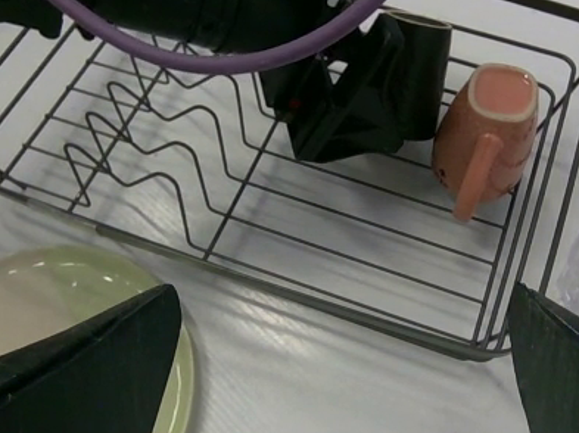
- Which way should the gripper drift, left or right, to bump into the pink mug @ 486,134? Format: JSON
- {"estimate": "right"}
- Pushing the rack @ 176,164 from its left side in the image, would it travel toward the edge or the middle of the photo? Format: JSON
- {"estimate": "the middle"}
